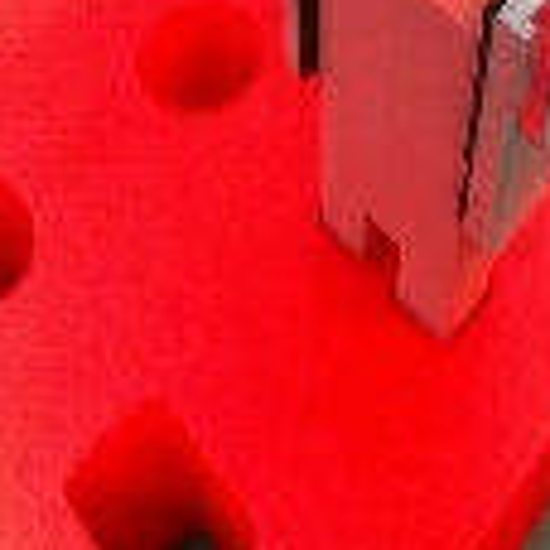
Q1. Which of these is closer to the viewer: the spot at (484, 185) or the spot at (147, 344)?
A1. spot at (484, 185)

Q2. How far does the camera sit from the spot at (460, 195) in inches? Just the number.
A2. 5.2

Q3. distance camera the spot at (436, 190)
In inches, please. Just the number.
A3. 5.4

